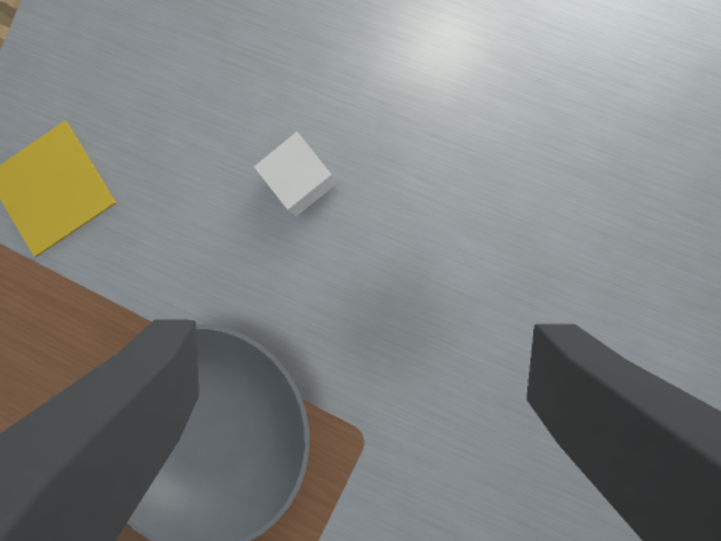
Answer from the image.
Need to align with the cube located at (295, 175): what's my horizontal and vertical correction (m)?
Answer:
0.028 meters to the left / 0.017 meters up
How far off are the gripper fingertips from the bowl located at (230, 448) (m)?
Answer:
Approx. 0.298 meters
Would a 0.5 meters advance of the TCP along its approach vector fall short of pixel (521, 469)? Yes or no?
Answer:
No
